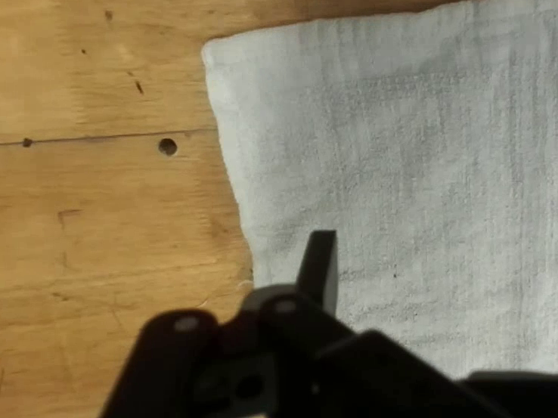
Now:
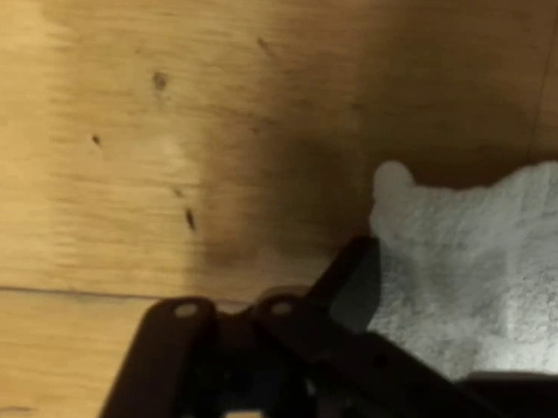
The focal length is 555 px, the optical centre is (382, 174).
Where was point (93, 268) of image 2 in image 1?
[95, 122]
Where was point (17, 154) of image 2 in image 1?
[46, 65]
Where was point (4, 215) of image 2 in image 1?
[45, 99]
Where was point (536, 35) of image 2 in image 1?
out of view
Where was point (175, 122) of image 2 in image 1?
[120, 35]
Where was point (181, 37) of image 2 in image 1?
out of view
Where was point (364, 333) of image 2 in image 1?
on the gripper
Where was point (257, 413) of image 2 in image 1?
on the gripper
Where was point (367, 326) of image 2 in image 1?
on the gripper
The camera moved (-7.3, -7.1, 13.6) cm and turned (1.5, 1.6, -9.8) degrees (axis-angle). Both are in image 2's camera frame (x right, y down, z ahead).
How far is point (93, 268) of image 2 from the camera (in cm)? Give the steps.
Match in image 1: (95, 122)
Lens distortion: small
Without the rotation = (95, 122) rotated by (-1.5, -1.6, 9.8) degrees = (88, 86)
Parallax in y = 86 - 268 = -182 px
Pixels from centre = 86 - 174 = -88 px
Depth = (focal length * move down - pixels from centre * move ahead) / parallax = (555 * (-7.1) - (-88) * 13.6) / (-182) = (-3940.5 - (-1196.8)) / (-182) = -2743.7 / (-182) = 15.1 cm
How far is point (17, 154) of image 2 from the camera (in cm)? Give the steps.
Match in image 1: (46, 65)
Lens distortion: small
Without the rotation = (46, 65) rotated by (-1.5, -1.6, 9.8) degrees = (49, 21)
Parallax in y = 21 - 154 = -133 px
Pixels from centre = 21 - 174 = -153 px
Depth = (focal length * move down - pixels from centre * move ahead) / parallax = (555 * (-7.1) - (-153) * 13.6) / (-133) = (-3940.5 - (-2080.8)) / (-133) = -1859.7 / (-133) = 14.0 cm
